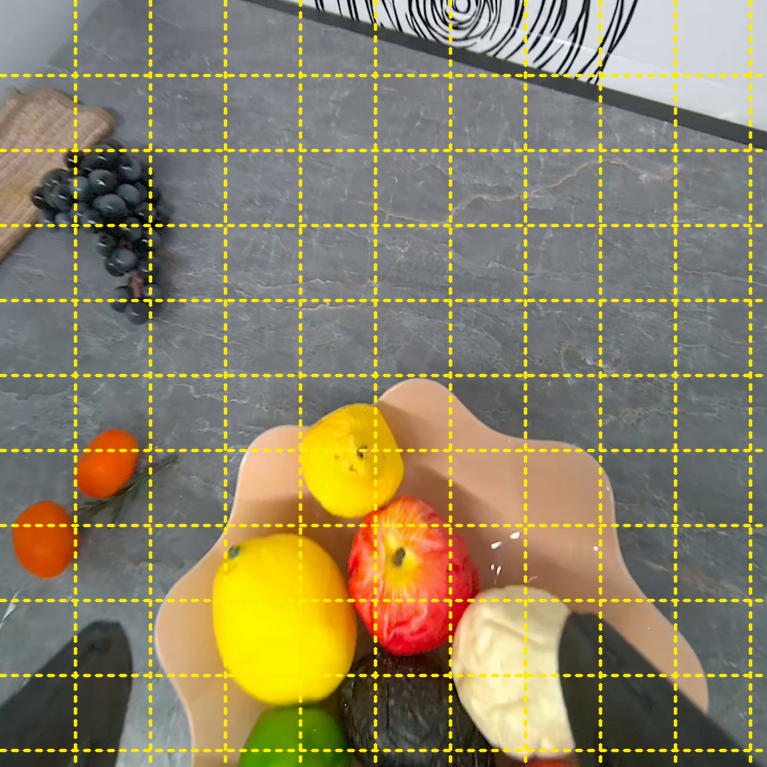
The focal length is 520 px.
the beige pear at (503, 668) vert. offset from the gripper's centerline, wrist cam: Down by 12.6 centimetres
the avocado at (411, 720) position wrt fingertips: Right by 3.4 centimetres / down by 16.1 centimetres / forward by 7.7 centimetres
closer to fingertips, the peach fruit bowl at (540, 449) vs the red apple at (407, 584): The red apple
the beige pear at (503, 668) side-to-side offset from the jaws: Right by 7.1 centimetres
